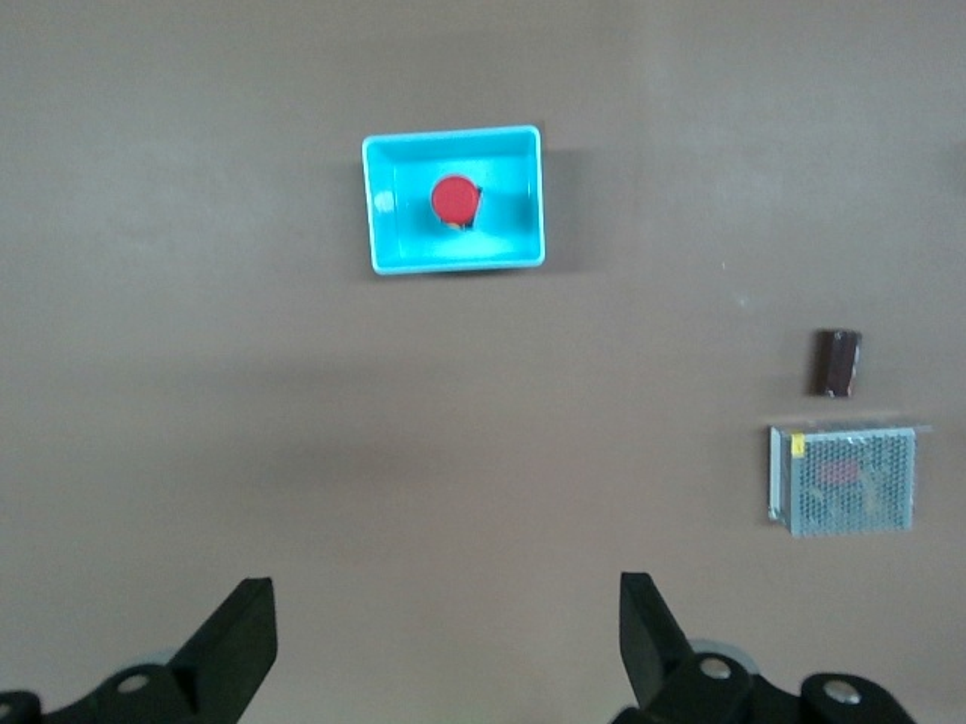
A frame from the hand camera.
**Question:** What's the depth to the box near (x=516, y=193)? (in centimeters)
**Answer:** I'd say 54.0 cm.

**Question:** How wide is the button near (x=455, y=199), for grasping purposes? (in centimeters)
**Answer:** 3.9 cm wide.

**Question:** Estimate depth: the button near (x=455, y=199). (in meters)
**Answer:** Estimated at 0.468 m.

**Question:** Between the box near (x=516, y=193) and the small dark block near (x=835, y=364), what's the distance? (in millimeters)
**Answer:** The distance is about 333 mm.

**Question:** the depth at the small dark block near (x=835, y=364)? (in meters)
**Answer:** Maybe 0.536 m.

